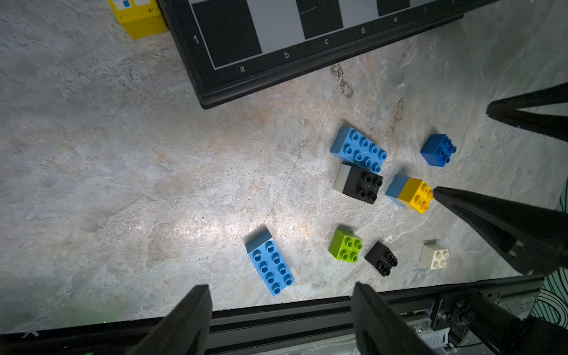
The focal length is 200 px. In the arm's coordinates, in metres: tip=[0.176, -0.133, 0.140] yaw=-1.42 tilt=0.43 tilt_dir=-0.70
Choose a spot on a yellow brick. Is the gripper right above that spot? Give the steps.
Yellow brick: at (138, 15)
Going straight down, the gripper lands at: (241, 207)
Gap right in the image ≈ -0.071 m
Gap up in the image ≈ 0.148 m
Image right, in the arm's axes = (cos(yaw), sin(yaw)) = (cos(-1.42), sin(-1.42)) = (0.150, -0.989)
Image up, in the arm's axes = (-sin(yaw), cos(yaw)) = (0.989, 0.150)
Move = gap right × image right + gap up × image up = -0.071 × (0.150, -0.989) + 0.148 × (0.989, 0.150) = (0.136, 0.092) m
Goal = tip + move = (0.176, -0.133) + (0.136, 0.092) = (0.312, -0.041) m
Length of the move = √(0.136² + 0.092²) = 0.164 m
Lined up (within 0.02 m)? 0.164 ≥ 0.02, so no
